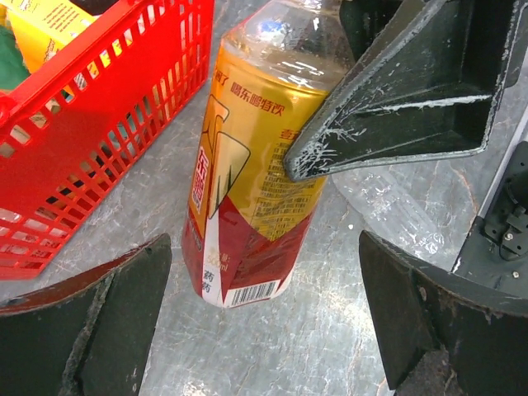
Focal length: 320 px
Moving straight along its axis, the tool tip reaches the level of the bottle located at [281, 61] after 4 cm.
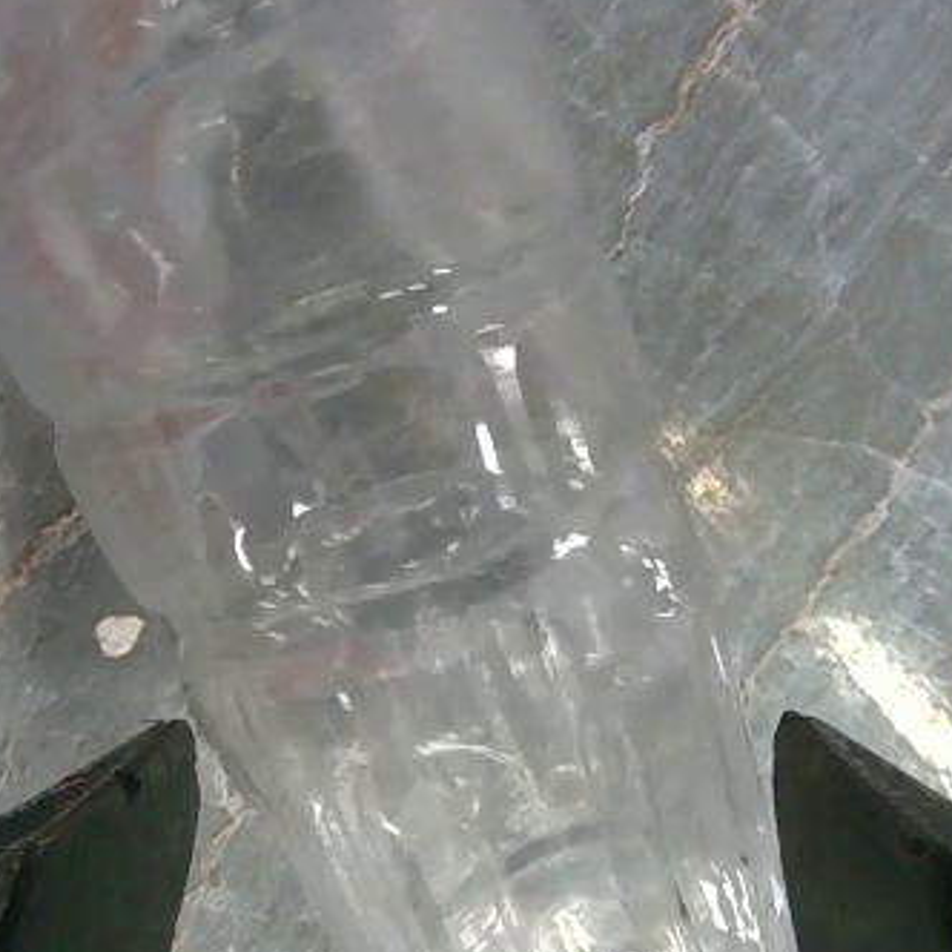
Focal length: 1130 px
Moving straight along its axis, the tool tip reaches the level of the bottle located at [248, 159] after 5 cm.
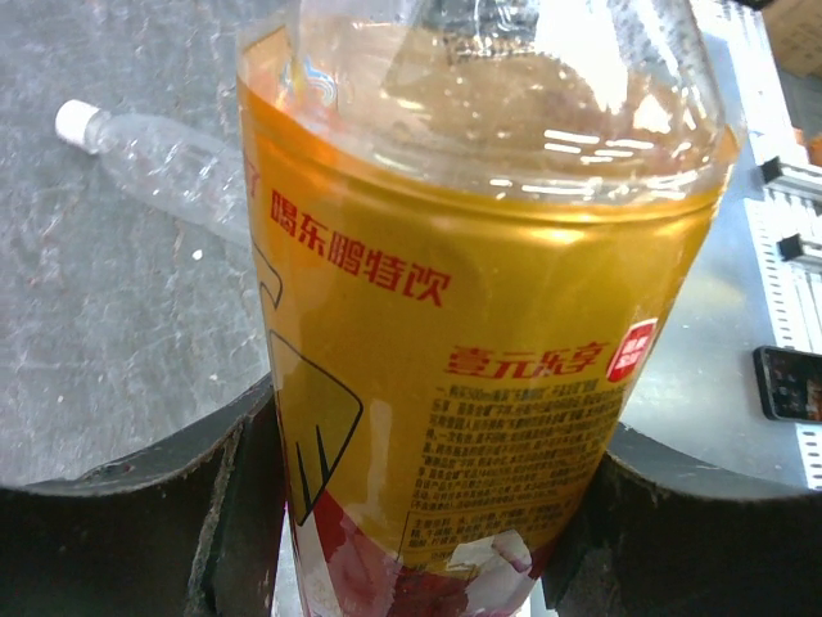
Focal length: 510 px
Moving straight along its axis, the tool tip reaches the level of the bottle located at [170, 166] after 23 cm.
